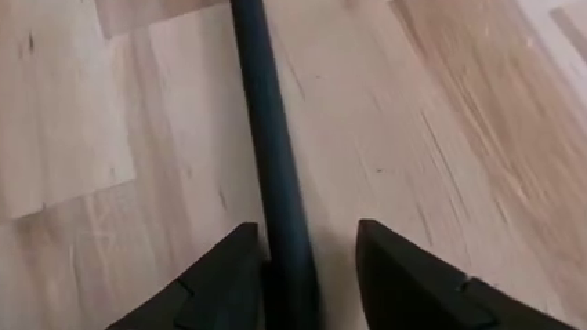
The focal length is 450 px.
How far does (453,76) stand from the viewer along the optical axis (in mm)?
134

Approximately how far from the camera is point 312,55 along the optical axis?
0.137m

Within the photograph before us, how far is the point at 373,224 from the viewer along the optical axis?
4.10 inches

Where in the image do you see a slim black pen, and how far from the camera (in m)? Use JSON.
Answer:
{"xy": [271, 122], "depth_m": 0.124}

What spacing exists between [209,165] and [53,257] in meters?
0.047

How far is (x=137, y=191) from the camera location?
0.397 ft

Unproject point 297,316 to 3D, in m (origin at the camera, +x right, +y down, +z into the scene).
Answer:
(0.001, 0.035, 0.104)

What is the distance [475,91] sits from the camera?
0.433 ft

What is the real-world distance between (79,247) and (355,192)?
7.5 cm

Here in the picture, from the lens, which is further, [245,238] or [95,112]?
[95,112]

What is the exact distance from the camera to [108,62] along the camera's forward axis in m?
0.137

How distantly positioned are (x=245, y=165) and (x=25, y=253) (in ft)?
0.205

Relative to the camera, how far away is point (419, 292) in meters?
0.073

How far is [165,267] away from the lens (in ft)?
0.371

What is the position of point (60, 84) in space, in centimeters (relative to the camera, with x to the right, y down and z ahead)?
(-7.2, -2.5, 13.4)

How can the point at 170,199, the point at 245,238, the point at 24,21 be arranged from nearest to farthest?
the point at 245,238
the point at 170,199
the point at 24,21

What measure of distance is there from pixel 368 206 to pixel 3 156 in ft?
0.344

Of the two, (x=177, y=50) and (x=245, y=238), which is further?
(x=177, y=50)
